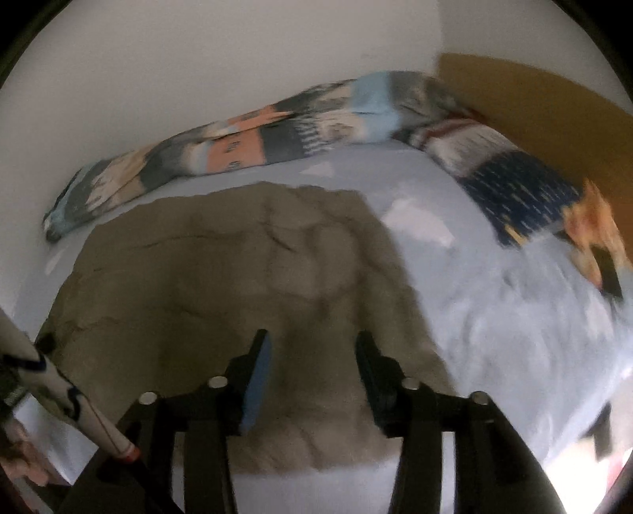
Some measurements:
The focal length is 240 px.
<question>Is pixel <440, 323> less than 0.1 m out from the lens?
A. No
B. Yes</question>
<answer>A. No</answer>
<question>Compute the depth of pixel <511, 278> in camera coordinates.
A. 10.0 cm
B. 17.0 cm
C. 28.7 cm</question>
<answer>C. 28.7 cm</answer>
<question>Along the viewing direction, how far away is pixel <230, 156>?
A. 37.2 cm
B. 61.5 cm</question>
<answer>B. 61.5 cm</answer>
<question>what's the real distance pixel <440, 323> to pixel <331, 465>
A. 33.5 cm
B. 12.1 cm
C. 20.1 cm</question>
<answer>C. 20.1 cm</answer>
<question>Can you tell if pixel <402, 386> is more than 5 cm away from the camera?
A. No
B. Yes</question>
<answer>B. Yes</answer>
